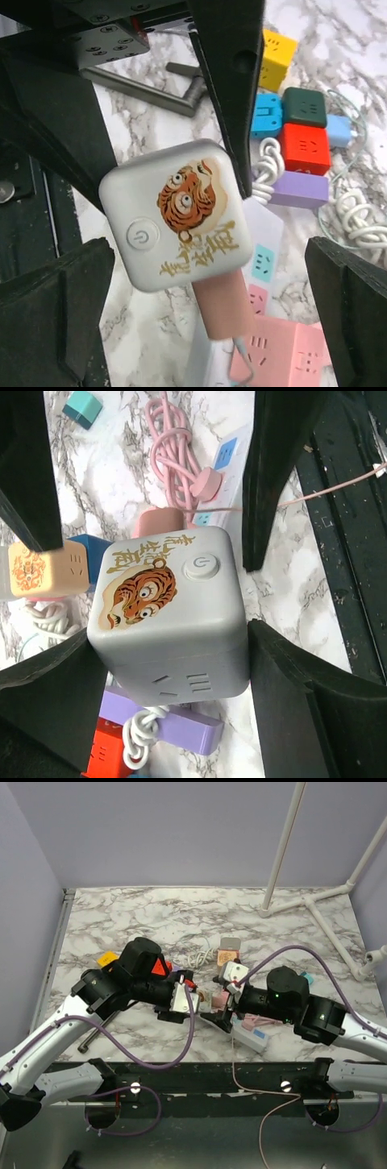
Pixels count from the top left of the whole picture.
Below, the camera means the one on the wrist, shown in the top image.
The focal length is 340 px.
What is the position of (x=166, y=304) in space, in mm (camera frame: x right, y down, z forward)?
(-30, 125, 387)

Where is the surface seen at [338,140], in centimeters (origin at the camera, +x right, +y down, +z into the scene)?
(20.2, -7.3, 46.1)

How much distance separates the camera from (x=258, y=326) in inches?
11.73

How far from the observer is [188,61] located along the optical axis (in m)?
0.550

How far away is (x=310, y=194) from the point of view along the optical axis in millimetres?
408

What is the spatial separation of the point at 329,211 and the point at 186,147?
1.191ft

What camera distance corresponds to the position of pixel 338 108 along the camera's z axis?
537 millimetres

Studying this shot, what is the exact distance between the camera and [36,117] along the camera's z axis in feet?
0.422

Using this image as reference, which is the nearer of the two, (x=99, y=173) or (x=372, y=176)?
(x=99, y=173)

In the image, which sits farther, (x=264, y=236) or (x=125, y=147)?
(x=125, y=147)

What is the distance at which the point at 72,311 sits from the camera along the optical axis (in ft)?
0.367

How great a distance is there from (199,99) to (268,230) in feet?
0.740

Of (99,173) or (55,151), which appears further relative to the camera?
(99,173)

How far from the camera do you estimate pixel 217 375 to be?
0.962 feet

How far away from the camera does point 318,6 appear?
645mm

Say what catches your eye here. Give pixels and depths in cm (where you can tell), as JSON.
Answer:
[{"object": "pink cube socket", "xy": [292, 363], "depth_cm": 26.4}, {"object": "white power strip", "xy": [259, 259]}, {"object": "pink plug", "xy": [223, 307], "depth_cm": 16.8}]

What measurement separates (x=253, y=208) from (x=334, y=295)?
24.8cm

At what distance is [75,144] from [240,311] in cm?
10.9
